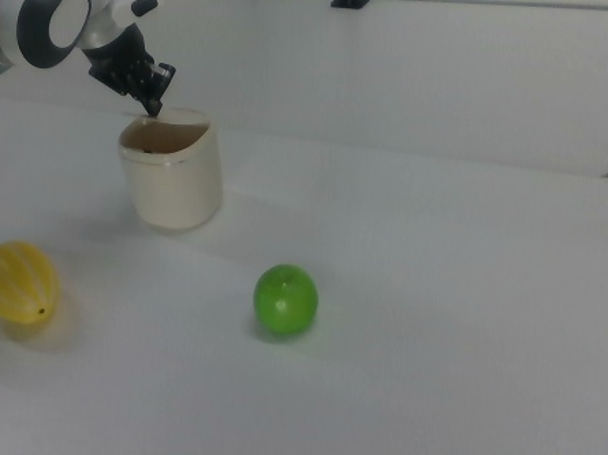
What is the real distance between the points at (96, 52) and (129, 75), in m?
0.07
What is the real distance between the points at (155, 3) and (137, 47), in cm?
6.8
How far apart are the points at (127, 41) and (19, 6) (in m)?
0.19
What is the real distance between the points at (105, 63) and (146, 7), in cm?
9.0
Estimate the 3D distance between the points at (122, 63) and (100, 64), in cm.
2.7
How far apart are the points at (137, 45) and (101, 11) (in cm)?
8.7
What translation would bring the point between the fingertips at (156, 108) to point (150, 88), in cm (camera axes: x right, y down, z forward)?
-0.3, -2.4, -4.8
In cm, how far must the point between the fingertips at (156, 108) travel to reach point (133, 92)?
5.6
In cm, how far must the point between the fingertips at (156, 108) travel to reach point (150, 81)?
5.8
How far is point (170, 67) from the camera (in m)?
1.06
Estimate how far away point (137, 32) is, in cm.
102.6
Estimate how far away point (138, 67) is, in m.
1.05
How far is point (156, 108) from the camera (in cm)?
113.8
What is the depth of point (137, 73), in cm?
106.1
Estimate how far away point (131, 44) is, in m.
1.02
